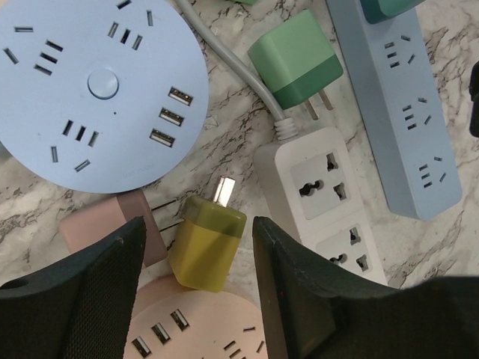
the teal plug at (292, 54) width	4.4 centimetres
range to the teal plug at (292, 54)	18.8 centimetres
